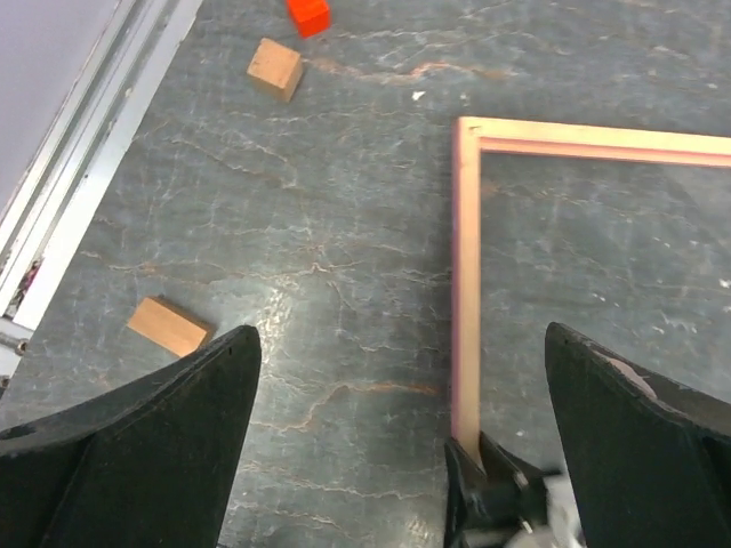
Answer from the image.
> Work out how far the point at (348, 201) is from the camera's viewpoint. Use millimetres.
394
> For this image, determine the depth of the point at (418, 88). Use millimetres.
402
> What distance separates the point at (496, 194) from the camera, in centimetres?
40.0
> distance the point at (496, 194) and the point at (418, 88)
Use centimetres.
10.8
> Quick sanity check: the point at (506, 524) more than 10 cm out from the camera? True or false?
True
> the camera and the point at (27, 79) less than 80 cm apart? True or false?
True
